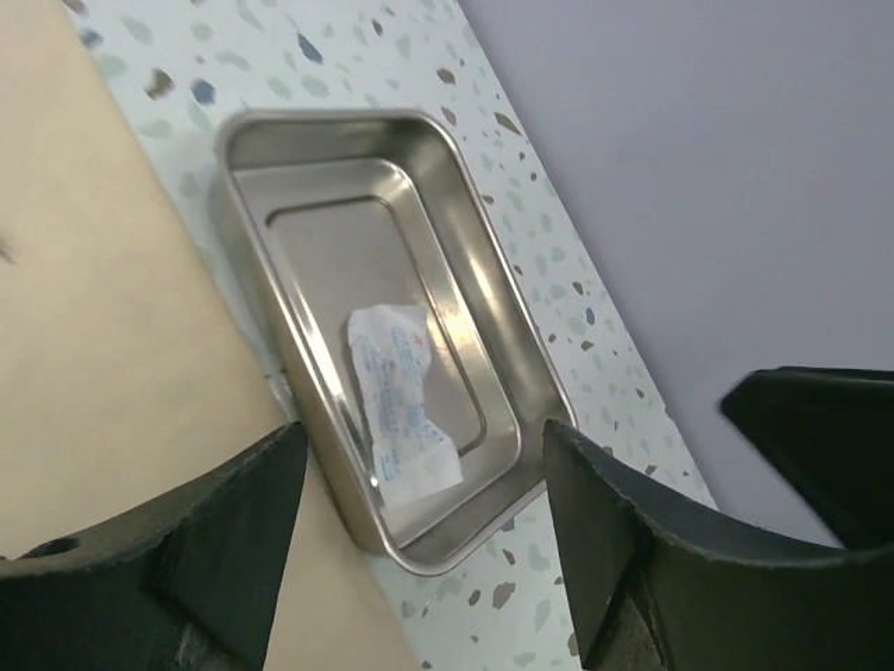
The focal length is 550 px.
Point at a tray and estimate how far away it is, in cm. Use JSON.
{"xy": [345, 210], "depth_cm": 33.4}
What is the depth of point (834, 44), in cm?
34.2
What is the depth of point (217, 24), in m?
0.313
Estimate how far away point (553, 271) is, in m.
0.453
